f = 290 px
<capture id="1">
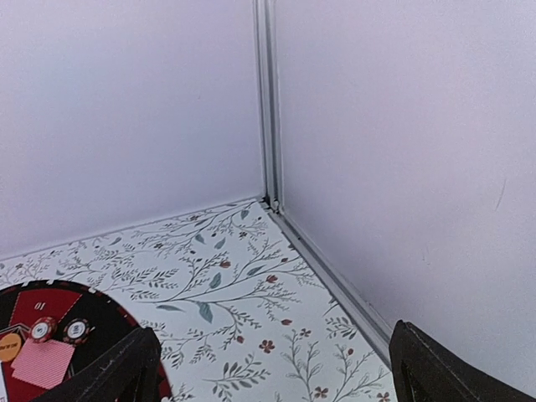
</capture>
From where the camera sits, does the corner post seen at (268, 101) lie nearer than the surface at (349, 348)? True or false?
false
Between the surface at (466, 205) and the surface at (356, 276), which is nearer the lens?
The surface at (466, 205) is in front.
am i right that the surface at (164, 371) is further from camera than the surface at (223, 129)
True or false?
false
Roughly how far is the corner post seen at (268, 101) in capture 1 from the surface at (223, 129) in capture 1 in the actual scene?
Close to 9.7 centimetres.
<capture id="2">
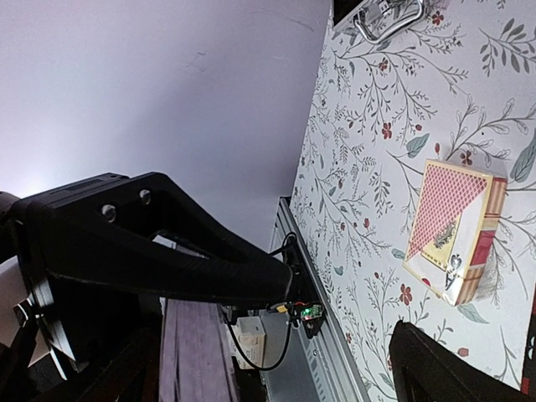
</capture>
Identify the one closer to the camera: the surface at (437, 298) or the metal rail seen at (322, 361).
Looks like the surface at (437, 298).
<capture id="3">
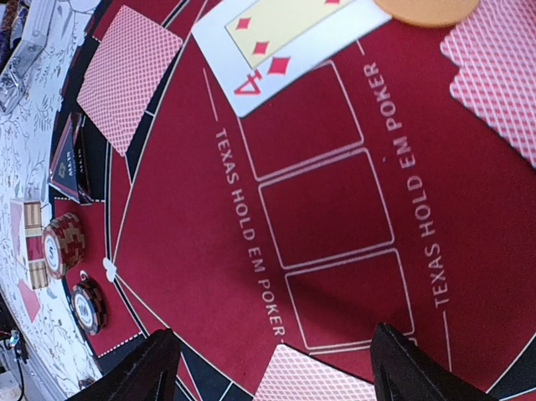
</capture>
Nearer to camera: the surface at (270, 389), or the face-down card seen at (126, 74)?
Closer: the surface at (270, 389)
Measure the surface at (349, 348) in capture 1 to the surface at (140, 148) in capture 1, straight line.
Roughly 44.2 centimetres.
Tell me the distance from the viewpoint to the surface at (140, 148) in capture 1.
Roughly 46.0 centimetres from the viewpoint.
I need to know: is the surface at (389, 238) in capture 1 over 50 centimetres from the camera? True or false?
false
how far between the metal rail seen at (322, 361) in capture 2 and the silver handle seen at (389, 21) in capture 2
They're about 45.8 centimetres apart.
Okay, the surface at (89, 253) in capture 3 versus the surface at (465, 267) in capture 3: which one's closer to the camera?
The surface at (465, 267) in capture 3, it seems.
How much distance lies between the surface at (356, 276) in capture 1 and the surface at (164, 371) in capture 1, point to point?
They're about 27.9 centimetres apart.
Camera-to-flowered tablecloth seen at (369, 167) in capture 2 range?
30.7 centimetres or so.
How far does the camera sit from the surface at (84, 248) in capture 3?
It's 17.6 centimetres away.
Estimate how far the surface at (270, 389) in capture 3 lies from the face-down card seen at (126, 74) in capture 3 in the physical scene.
I'd say 19.4 centimetres.
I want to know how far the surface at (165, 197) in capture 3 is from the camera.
13.8 centimetres from the camera.
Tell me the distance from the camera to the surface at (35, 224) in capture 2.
It's about 7.0 centimetres away.
